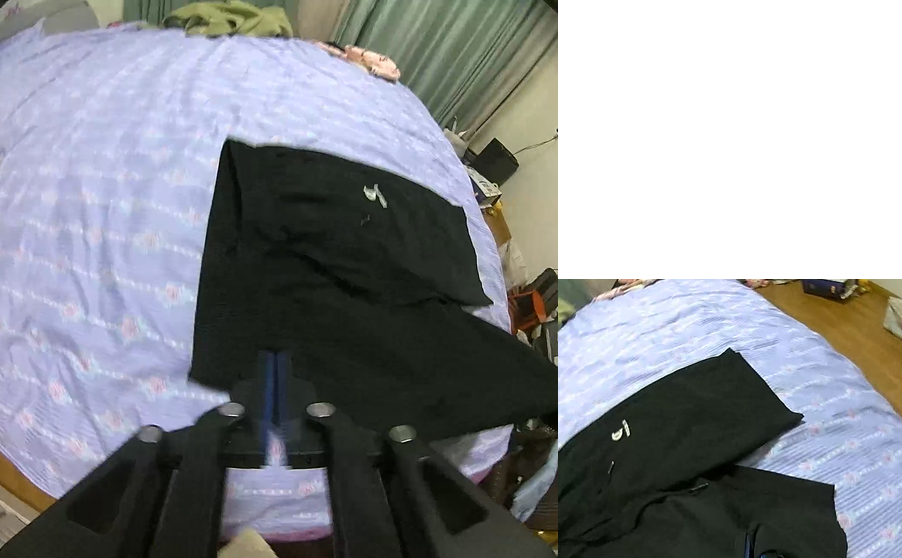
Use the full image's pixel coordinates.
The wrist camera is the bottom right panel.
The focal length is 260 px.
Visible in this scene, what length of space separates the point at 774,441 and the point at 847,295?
1.878 metres

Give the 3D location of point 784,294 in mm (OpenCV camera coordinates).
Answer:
(418, -1061, 1990)

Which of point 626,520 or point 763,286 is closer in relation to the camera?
point 626,520

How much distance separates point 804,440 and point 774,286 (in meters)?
2.141

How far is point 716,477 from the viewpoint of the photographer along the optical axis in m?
0.366

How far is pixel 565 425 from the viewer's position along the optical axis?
0.536 meters

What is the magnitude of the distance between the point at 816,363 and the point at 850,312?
1486mm

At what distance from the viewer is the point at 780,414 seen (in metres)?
0.432

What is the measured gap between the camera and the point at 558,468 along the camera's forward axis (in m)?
0.441

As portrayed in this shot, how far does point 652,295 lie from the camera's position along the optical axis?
0.992m

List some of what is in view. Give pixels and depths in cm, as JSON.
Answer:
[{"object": "wooden floor", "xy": [878, 345], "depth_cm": 138.1}, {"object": "small white logo", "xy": [619, 433], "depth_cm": 47.3}]

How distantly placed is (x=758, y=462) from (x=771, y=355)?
10.89 inches

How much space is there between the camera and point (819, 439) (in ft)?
1.306

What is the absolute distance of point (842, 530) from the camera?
28.8 centimetres

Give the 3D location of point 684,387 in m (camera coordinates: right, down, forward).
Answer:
(-0.089, -0.063, 0.508)

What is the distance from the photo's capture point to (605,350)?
717 millimetres

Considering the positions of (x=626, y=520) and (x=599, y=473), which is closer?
(x=626, y=520)
